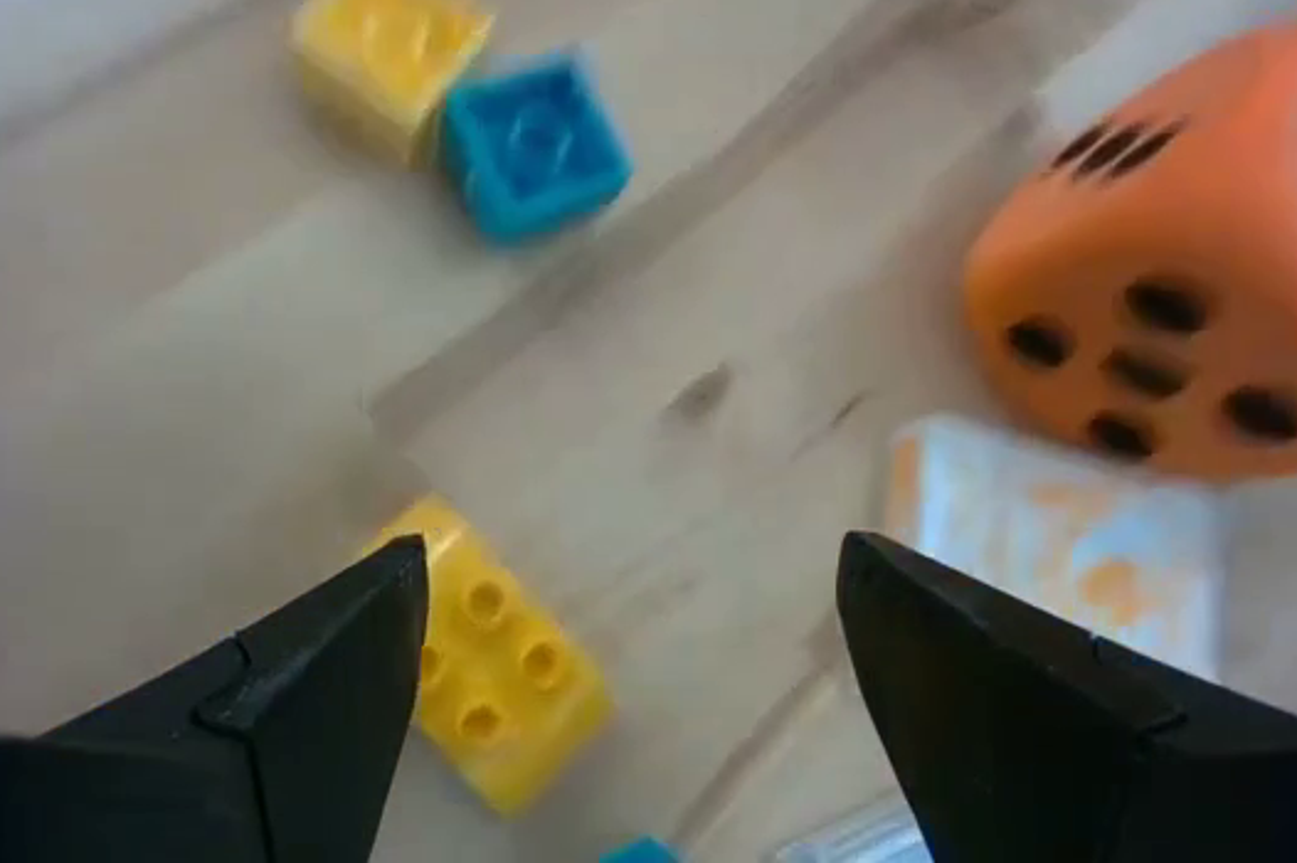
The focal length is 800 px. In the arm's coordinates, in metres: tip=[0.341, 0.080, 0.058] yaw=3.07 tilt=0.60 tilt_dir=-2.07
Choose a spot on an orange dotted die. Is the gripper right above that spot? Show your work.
Orange dotted die: pixel (1160, 262)
Going straight down, the gripper lands at: (524, 571)
Error right in the picture: about 0.121 m
Error up in the picture: about 0.063 m
Picture right, in the arm's axes = (cos(yaw), sin(yaw)) = (cos(3.07), sin(3.07)) = (-0.997, 0.072)
Picture up, in the arm's axes = (-sin(yaw), cos(yaw)) = (-0.072, -0.997)
Move = error right * picture right + error up * picture up = 0.121 * (-0.997, 0.072) + 0.063 * (-0.072, -0.997) = (-0.125, -0.054) m
Target = tip + move = (0.341, 0.080) + (-0.125, -0.054) = (0.216, 0.026) m
Length of the move = sqrt((-0.125)^2 + (-0.054)^2) = 0.136 m
Lined up (within 0.02 m)? 0.136 >= 0.02, so no
